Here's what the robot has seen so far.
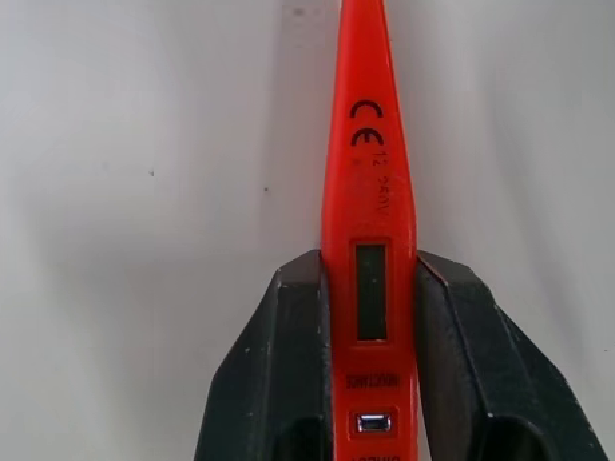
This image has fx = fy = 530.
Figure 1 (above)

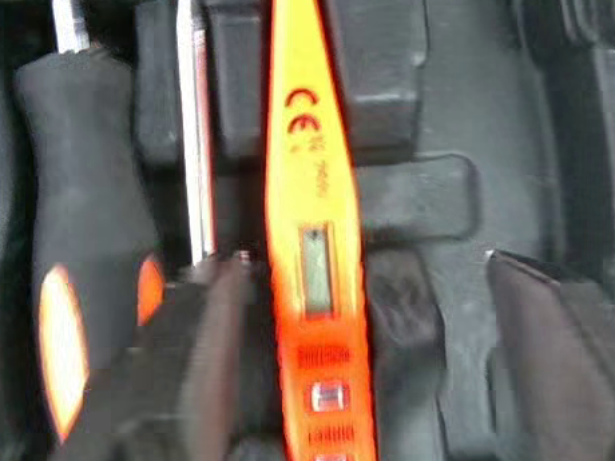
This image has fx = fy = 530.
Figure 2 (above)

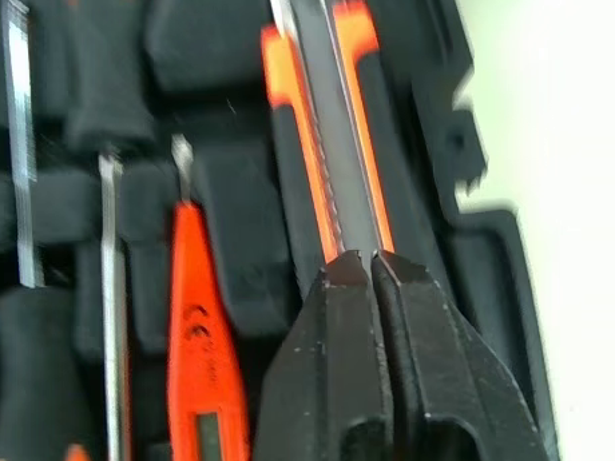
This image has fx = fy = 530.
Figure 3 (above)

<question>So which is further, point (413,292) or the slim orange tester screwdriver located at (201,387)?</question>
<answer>the slim orange tester screwdriver located at (201,387)</answer>
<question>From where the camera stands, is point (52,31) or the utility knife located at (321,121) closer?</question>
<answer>the utility knife located at (321,121)</answer>
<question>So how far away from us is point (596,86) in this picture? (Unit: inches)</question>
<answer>approximately 6.5in</answer>
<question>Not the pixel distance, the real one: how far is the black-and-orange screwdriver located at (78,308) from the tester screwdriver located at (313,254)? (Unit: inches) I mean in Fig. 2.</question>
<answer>approximately 1.7in</answer>
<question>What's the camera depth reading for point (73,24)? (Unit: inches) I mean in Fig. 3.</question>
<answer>approximately 6.1in</answer>
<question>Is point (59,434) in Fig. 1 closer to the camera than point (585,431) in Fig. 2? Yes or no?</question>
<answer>no</answer>
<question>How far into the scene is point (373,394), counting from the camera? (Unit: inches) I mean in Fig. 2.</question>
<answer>approximately 4.1in</answer>
